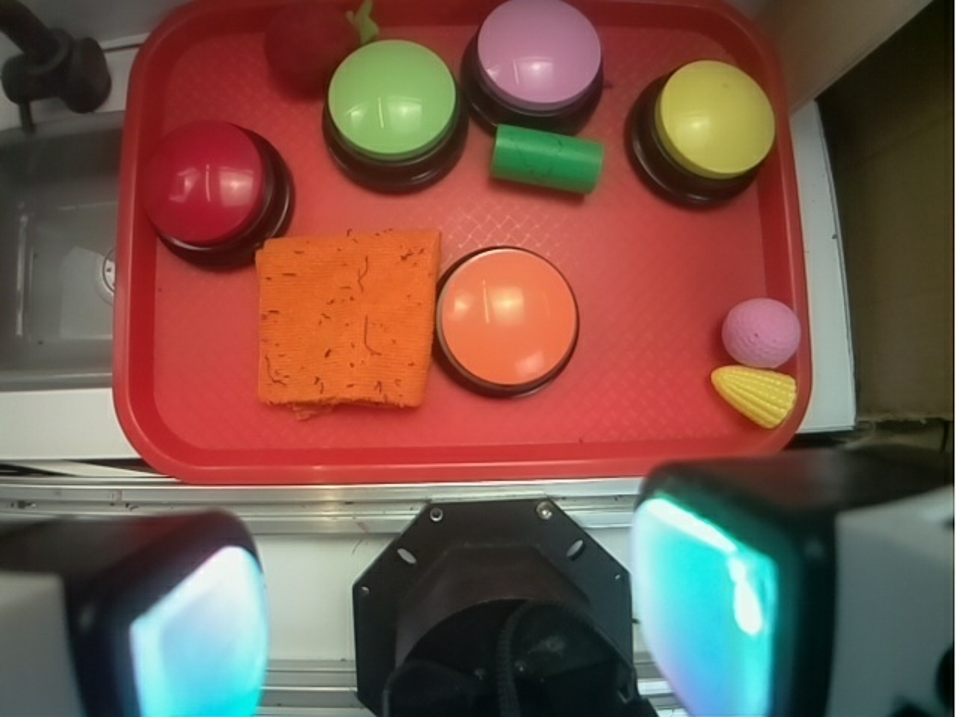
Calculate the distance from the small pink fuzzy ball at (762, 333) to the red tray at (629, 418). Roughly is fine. 9 centimeters
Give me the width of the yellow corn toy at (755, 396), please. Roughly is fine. 3 centimeters
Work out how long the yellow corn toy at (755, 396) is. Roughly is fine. 4 centimeters
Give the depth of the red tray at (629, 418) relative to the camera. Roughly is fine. 29 centimeters
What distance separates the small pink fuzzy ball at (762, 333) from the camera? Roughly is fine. 26 centimeters
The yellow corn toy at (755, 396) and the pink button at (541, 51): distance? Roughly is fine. 23 centimeters
